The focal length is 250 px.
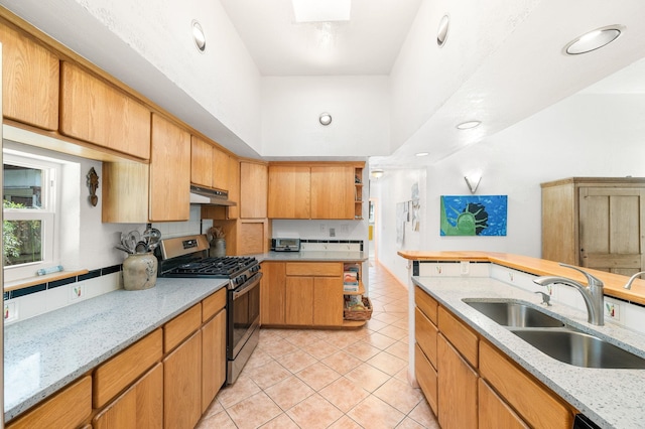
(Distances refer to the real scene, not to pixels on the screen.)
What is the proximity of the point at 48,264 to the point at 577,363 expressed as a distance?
9.18 feet

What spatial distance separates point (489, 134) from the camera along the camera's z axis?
91.7 inches

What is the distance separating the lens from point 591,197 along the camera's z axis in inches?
132

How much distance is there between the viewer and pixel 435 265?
213 cm

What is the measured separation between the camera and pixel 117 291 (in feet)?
5.53

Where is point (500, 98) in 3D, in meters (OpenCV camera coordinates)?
(1.16, -0.76, 1.61)

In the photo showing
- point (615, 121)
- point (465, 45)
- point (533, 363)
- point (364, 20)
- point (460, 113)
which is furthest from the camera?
point (615, 121)

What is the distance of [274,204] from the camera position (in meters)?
3.45

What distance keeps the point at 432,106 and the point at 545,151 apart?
11.3 feet

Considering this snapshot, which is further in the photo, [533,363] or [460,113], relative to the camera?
[460,113]

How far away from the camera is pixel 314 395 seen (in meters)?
1.97

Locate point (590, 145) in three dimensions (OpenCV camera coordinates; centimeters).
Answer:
(423, -109, 393)

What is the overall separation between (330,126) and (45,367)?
303 cm

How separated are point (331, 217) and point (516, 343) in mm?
2519

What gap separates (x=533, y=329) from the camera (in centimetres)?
125

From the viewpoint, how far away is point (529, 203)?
394cm

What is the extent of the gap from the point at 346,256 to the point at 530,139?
3548 mm

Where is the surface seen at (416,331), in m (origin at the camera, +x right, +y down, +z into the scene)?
(0.78, 0.98, 2.06)

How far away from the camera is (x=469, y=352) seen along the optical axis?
128 centimetres

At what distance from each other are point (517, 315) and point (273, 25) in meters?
2.99

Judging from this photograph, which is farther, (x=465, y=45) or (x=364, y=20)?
(x=364, y=20)

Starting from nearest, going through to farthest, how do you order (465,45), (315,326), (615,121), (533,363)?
(533,363)
(465,45)
(315,326)
(615,121)

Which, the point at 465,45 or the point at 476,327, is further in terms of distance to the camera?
the point at 465,45
